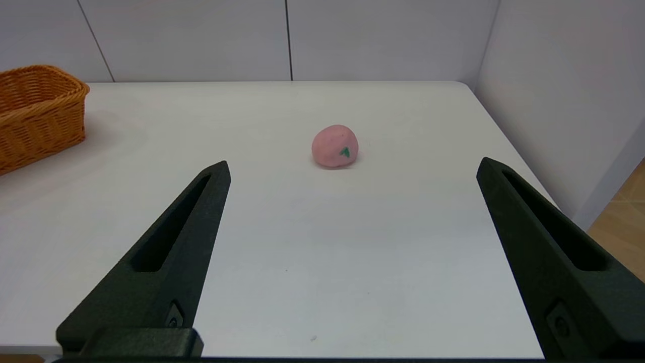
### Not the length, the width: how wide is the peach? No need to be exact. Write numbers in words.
six centimetres

